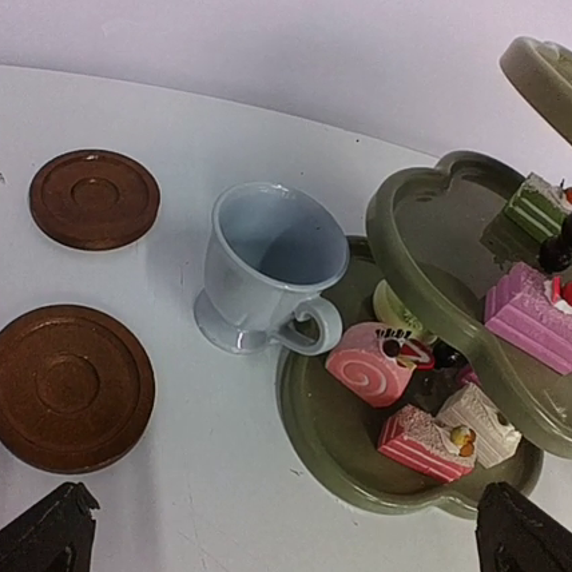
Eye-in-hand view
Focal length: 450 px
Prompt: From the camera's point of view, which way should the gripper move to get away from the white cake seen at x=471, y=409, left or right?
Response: Left.

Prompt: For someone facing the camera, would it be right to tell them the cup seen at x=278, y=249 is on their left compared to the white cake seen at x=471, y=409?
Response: No.

